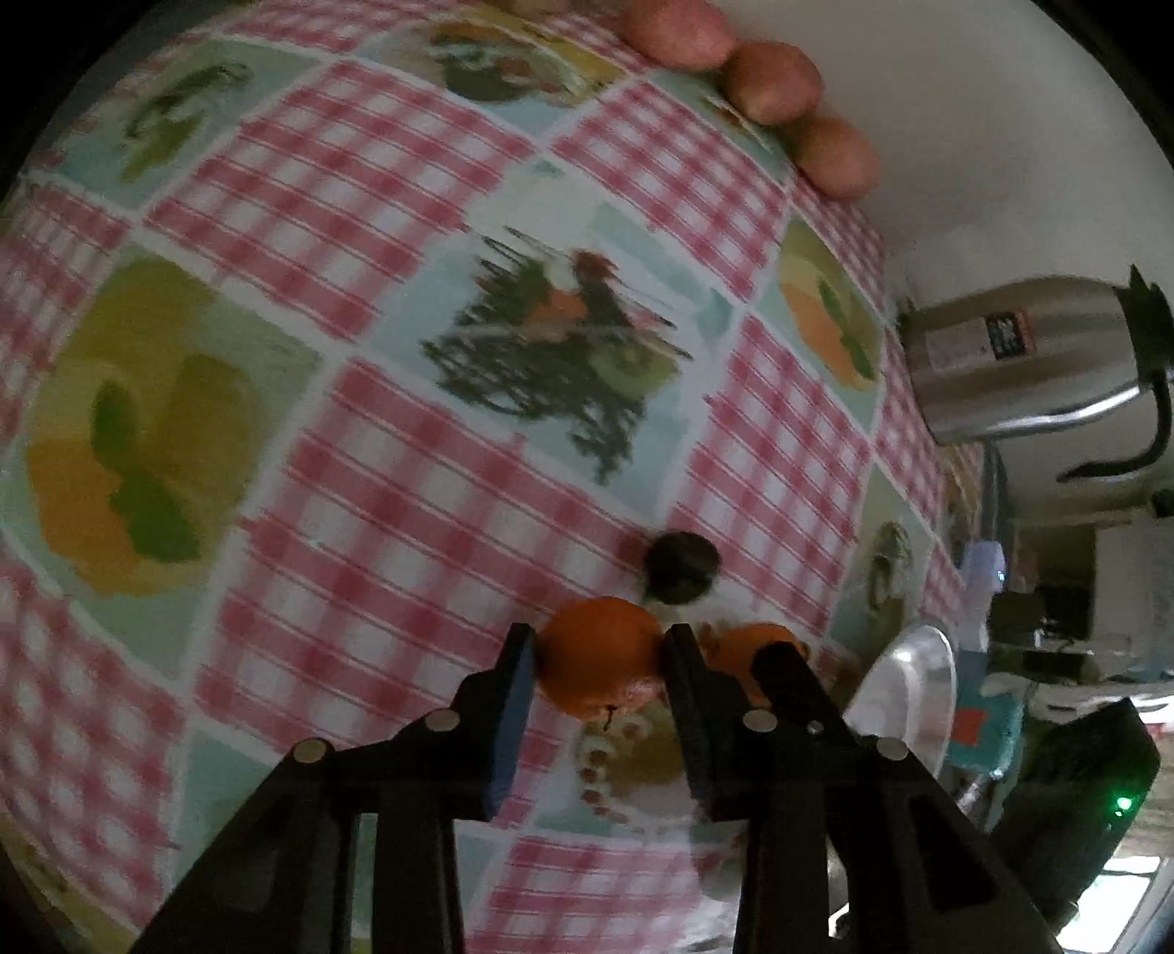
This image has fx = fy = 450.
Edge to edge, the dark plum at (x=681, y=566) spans 2.7 cm.
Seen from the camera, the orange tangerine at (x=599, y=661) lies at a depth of 11.0 cm.
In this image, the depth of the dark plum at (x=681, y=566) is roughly 14.7 cm.
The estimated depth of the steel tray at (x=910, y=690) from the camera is 26.6 cm.
